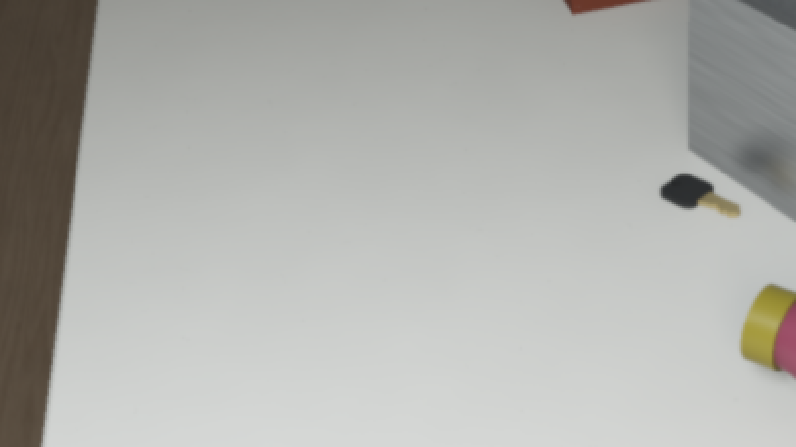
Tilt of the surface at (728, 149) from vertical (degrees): 0°
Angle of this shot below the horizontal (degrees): 35°
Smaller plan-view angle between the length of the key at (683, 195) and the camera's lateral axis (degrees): 47°
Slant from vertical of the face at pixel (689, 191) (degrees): 89°
